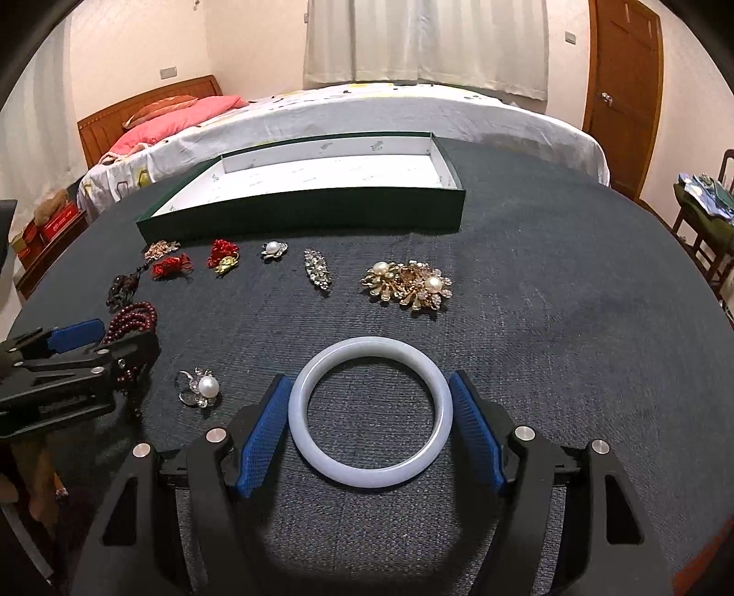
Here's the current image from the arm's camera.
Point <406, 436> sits 10.9cm from the camera.
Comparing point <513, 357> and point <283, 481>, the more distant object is point <513, 357>.
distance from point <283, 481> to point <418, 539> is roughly 5.9cm
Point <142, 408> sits 11.6cm from the camera.
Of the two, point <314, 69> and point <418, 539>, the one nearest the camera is point <418, 539>.
